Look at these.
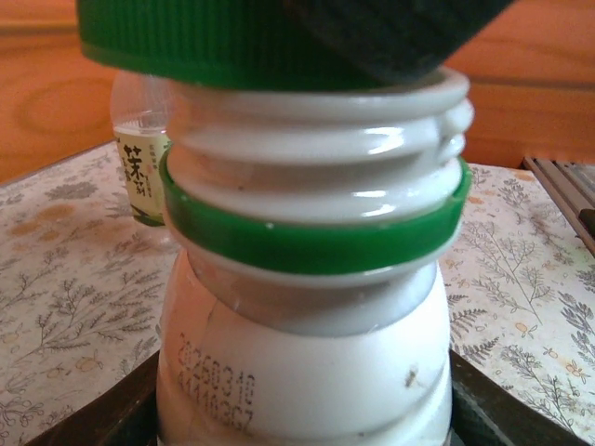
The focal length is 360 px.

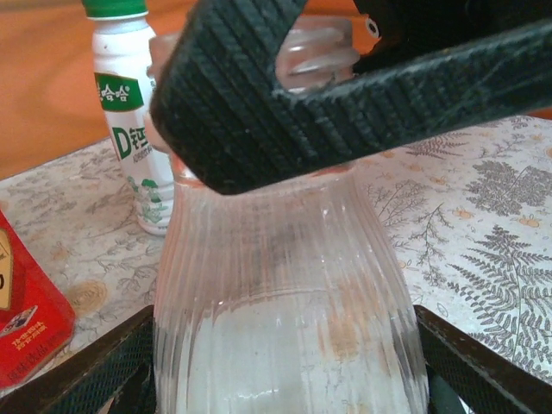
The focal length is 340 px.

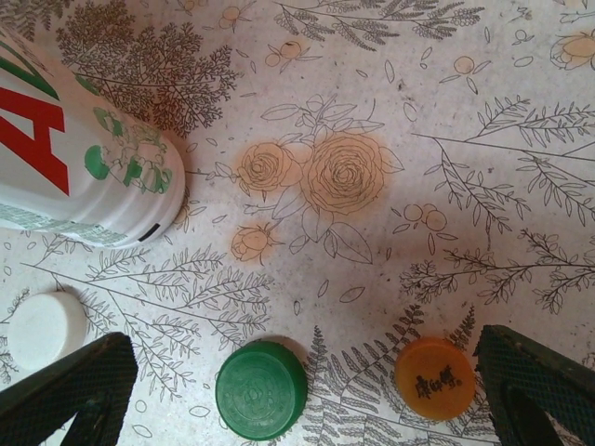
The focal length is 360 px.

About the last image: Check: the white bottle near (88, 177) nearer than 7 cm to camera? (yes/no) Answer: no
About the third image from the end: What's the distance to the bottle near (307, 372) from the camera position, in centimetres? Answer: Looks like 5.5 cm.
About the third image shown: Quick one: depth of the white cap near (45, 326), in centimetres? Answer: About 18.6 cm.
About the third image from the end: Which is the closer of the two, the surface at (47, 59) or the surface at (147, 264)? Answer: The surface at (147, 264) sits closer.
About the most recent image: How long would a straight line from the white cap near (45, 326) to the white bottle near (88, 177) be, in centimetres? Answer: It comes to 10.3 cm.
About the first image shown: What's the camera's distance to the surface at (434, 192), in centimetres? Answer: The depth is 5.6 cm.
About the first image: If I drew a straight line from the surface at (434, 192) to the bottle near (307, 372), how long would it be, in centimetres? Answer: It's about 3.4 cm.
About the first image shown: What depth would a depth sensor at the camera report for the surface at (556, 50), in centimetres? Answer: About 54.0 cm from the camera.
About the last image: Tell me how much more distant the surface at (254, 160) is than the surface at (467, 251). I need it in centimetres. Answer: 3.2 cm farther.
